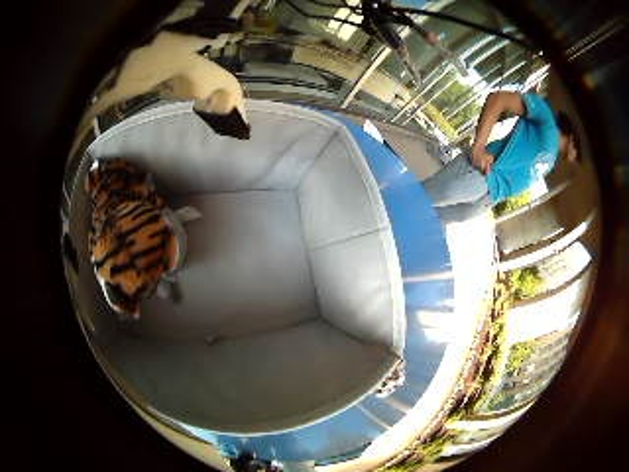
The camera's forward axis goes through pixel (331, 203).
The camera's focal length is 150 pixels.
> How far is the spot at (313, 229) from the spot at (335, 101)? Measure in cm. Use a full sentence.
The direct distance between the spot at (313, 229) and the spot at (335, 101) works out to 179.9 cm.
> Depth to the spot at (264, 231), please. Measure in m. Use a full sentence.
The spot at (264, 231) is at a depth of 0.212 m.
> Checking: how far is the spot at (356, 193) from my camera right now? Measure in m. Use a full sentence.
Measured from the camera, the spot at (356, 193) is 0.137 m away.
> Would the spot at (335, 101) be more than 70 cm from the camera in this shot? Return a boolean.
True
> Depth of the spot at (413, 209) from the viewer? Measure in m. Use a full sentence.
Seen from the camera, the spot at (413, 209) lies at a depth of 0.436 m.
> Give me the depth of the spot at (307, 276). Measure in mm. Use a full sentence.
The spot at (307, 276) is at a depth of 217 mm.
